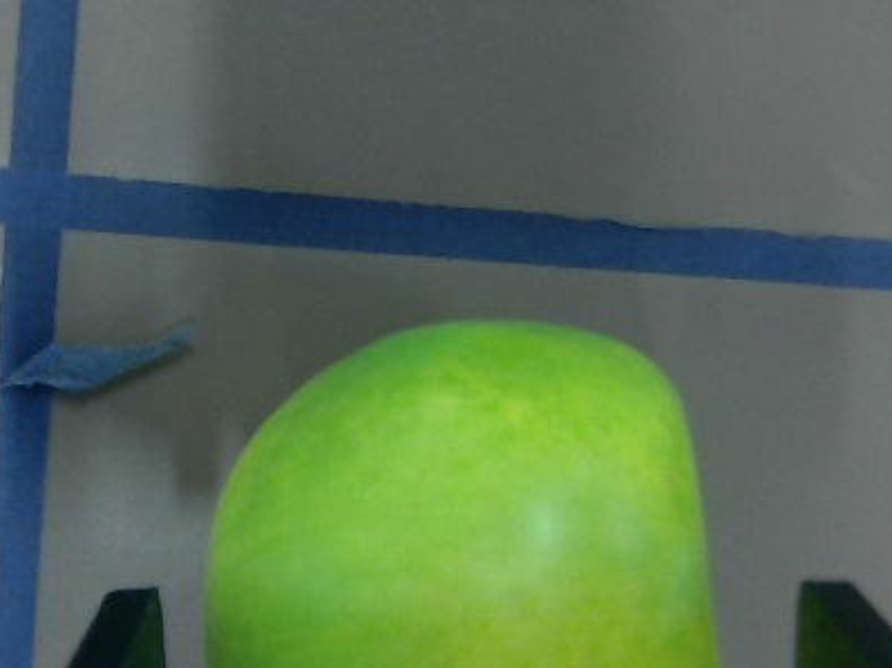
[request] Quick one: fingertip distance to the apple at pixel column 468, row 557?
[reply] 44 mm, roughly.
